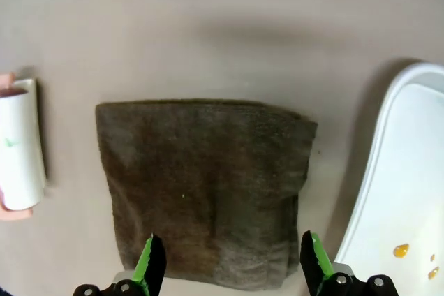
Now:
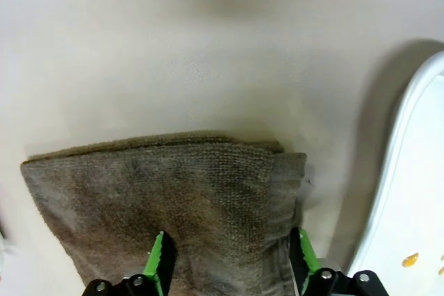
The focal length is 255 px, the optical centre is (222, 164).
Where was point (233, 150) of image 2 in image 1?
[268, 112]
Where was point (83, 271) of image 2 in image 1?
[119, 211]
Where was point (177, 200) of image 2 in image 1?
[220, 148]
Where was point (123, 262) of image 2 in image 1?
[160, 202]
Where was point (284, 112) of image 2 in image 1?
[304, 95]
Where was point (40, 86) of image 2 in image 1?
[130, 50]
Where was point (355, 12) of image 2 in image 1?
[358, 33]
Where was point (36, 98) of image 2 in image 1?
[123, 59]
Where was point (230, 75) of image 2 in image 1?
[270, 65]
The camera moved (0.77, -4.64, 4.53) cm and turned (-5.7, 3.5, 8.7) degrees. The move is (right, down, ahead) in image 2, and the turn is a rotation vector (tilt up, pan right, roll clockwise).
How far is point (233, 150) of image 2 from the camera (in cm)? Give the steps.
In image 1: (268, 112)
Lens distortion: small
With the camera's turn undone = (268, 112) rotated by (5.7, -3.5, -8.7) degrees = (243, 80)
Disparity in y = 80 - 150 = -70 px
Pixels from centre = 80 - 164 = -84 px
Depth = (focal length * move down - pixels from centre * move ahead) / disparity = (255 * (-4.64) - (-84) * 4.53) / (-70) = (-1183.2 - (-380.52)) / (-70) = -802.68 / (-70) = 11.5 cm
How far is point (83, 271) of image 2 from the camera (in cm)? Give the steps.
In image 1: (119, 211)
Lens distortion: too large to triangulate
Depth: about 16.8 cm
